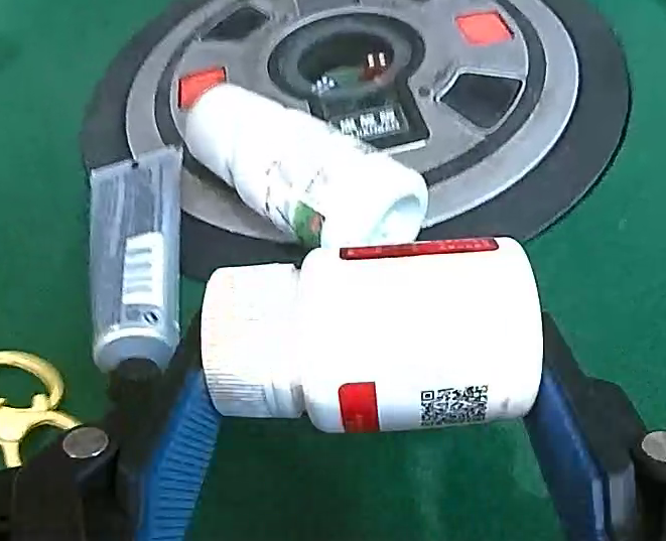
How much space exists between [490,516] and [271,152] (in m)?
0.115

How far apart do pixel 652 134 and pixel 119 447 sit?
0.201m

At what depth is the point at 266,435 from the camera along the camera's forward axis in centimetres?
16.0

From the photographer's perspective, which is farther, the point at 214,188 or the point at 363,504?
the point at 214,188

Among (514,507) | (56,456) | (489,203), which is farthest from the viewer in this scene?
(489,203)

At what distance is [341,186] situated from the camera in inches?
6.39

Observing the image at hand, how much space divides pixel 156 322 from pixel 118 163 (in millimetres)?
95

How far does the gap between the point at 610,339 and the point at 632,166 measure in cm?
6.9

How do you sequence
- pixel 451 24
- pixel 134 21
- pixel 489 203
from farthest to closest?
1. pixel 134 21
2. pixel 451 24
3. pixel 489 203

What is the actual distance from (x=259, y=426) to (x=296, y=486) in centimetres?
2.0

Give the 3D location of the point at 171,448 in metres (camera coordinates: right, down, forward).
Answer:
(-0.024, 0.027, 0.087)

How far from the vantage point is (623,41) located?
232mm

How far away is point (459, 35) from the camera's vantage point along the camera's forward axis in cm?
24.6

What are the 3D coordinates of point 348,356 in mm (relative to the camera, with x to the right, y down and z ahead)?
(2, 14, 97)

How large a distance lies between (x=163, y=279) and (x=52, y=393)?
52 mm

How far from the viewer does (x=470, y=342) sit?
96 mm

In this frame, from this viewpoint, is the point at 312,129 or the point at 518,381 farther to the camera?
the point at 312,129

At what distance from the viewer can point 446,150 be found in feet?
0.685

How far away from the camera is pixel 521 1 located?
0.842ft

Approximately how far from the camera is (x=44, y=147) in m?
0.246

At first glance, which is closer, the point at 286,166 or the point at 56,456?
the point at 56,456

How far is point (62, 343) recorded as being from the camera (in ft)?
0.610

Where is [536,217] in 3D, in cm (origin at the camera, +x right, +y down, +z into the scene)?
(6.4, -1.6, 18.7)
